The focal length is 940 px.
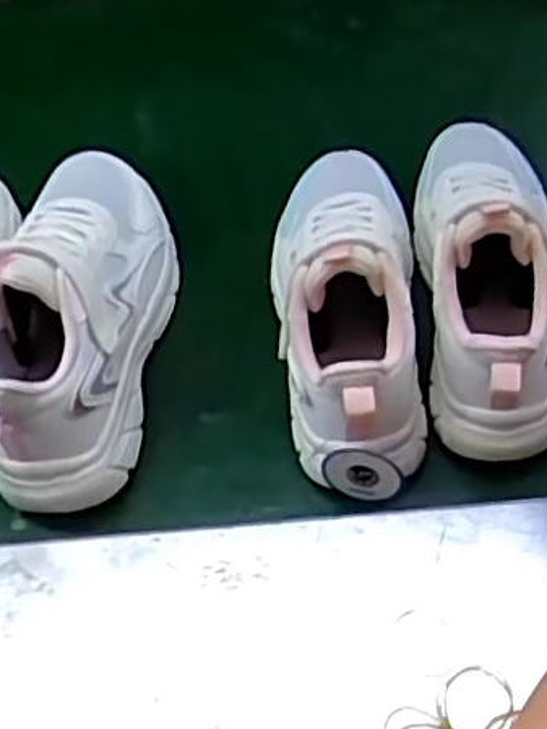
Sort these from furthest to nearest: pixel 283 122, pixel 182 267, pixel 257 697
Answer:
1. pixel 283 122
2. pixel 182 267
3. pixel 257 697

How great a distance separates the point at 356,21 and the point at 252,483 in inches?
17.60

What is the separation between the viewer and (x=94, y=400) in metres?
0.566

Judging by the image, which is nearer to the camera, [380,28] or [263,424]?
[263,424]

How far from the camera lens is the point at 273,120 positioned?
823 millimetres

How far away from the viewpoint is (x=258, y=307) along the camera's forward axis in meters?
0.708

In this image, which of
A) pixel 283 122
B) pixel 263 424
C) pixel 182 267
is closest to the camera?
pixel 263 424

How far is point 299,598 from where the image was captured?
511mm

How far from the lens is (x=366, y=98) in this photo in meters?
0.819

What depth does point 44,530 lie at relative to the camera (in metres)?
0.579

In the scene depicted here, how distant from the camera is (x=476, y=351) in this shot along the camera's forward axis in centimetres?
50.1

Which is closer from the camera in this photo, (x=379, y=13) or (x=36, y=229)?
(x=36, y=229)

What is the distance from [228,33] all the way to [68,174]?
0.284 meters

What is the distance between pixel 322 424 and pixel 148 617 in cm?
14.6

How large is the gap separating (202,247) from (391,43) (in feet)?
0.809

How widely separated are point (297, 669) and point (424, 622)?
0.072 meters

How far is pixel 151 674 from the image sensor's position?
0.500 metres

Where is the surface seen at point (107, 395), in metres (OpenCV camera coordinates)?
(-0.097, 0.020, 0.574)

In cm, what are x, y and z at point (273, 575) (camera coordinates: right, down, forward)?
(0.0, 11.9, 52.1)

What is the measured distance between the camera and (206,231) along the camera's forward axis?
747mm

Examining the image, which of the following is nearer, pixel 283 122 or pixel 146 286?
pixel 146 286

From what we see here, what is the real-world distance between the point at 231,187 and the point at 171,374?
199mm

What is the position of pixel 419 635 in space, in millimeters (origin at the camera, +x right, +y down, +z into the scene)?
(77, 143, 480)
